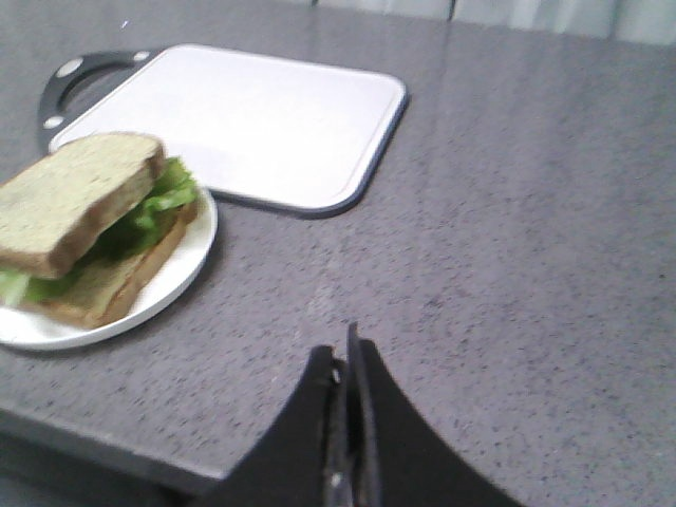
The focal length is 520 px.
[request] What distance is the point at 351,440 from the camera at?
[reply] 9.5 cm
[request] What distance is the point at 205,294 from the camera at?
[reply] 36.7 cm
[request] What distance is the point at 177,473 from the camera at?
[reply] 28.7 cm
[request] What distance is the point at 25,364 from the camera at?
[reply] 32.8 cm
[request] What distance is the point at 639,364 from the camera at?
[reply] 32.3 cm
